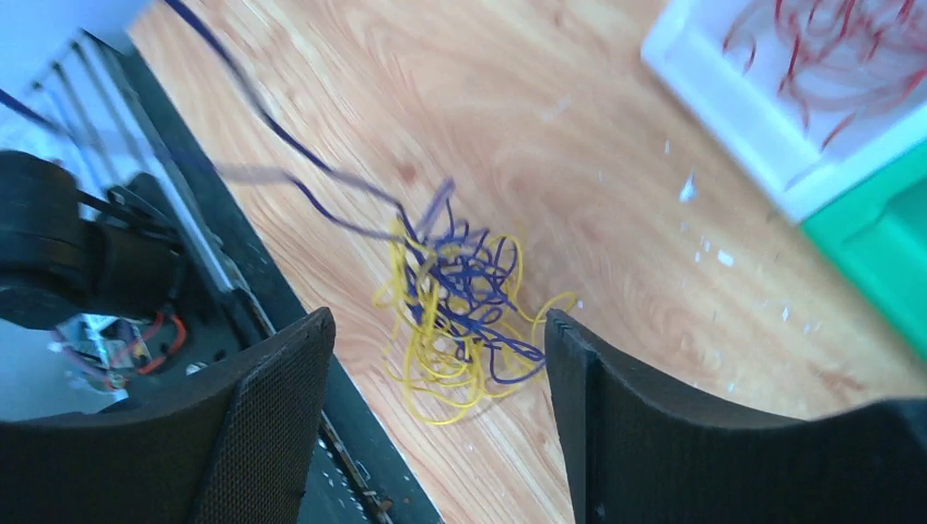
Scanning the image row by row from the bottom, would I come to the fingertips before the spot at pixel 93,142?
Yes.
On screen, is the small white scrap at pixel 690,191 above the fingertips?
Yes.
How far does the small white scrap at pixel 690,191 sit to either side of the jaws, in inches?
It comes to 5.3 inches to the right.
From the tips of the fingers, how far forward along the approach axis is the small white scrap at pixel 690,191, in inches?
Around 4.6 inches forward.
